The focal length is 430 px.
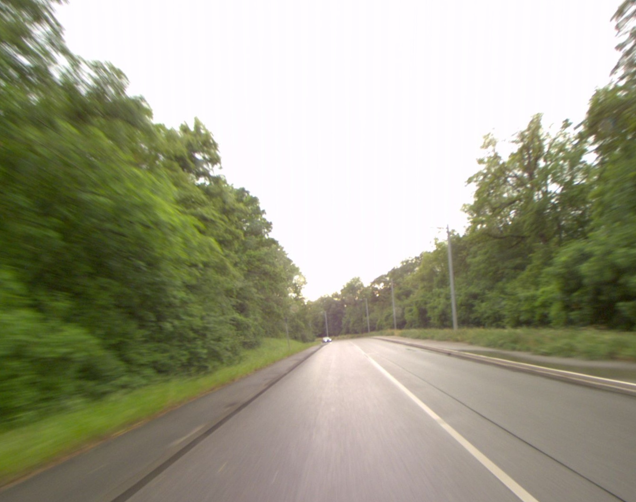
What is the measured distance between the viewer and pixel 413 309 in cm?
6627

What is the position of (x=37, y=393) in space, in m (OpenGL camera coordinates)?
(-5.22, -2.68, -7.87)

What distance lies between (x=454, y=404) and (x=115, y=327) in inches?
367

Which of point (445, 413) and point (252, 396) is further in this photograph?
point (252, 396)

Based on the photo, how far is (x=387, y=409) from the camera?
27.2 ft

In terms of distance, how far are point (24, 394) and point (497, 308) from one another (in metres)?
30.4

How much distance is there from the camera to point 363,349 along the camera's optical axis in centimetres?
3392

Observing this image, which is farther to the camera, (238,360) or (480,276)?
(480,276)

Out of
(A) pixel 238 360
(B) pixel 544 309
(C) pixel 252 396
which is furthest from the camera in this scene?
(B) pixel 544 309

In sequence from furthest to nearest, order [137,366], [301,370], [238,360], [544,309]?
[544,309] > [238,360] > [301,370] > [137,366]

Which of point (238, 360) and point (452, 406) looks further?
point (238, 360)

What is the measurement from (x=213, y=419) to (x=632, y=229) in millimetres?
17670

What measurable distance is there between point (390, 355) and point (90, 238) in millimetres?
17186

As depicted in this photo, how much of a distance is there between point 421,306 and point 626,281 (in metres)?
41.3

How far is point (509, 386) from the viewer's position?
10435 millimetres

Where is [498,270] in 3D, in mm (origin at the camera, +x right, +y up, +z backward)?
(14993, -1684, -35040)

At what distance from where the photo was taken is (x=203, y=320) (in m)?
17.6

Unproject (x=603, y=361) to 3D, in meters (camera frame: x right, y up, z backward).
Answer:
(8.81, -3.38, -12.34)

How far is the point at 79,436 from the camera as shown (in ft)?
19.2

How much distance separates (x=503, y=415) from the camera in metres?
7.23

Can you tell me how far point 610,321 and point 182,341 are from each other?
18.2m

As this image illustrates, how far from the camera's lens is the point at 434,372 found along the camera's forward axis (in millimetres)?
14414

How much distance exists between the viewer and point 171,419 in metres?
8.11
